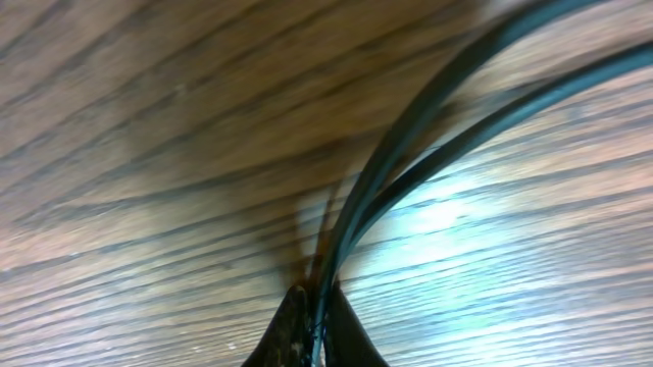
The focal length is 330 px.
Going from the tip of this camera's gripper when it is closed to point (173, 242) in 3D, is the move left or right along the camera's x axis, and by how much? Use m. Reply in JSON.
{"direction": "left", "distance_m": 0.040}

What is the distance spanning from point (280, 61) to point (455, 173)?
4.5cm

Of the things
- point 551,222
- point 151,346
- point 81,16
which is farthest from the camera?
point 151,346

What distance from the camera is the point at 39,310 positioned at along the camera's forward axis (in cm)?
10.4

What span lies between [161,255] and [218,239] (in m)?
0.018

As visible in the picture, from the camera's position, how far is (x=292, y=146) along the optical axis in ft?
0.237

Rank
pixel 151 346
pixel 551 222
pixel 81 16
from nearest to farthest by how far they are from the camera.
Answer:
pixel 81 16
pixel 551 222
pixel 151 346

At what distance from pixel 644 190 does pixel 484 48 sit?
5.4cm

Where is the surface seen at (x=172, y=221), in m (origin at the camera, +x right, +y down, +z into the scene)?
(-0.038, 0.010, 0.084)

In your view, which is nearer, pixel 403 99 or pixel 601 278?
pixel 403 99

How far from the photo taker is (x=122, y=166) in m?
0.076

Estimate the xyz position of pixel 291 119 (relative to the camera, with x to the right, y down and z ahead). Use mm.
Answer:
(-7, -13, 69)

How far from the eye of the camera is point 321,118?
0.069 meters

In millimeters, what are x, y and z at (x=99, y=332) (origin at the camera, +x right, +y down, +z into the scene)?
(-75, 51, 109)

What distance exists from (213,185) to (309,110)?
29 mm

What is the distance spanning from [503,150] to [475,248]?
2.8 centimetres

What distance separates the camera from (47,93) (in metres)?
0.068

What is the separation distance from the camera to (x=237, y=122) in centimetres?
7.0

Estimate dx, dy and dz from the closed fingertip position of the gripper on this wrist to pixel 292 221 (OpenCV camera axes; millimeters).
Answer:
(-8, -25, -12)

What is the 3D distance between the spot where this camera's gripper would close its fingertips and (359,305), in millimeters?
12

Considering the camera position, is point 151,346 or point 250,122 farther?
point 151,346

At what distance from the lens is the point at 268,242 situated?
0.087 meters

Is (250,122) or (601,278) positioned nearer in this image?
(250,122)

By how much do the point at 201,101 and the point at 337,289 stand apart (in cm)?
5.8

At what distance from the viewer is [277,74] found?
0.065m

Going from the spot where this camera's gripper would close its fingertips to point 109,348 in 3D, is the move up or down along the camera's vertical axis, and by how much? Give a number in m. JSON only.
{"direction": "down", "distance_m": 0.023}

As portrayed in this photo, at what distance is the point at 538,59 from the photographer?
61 mm
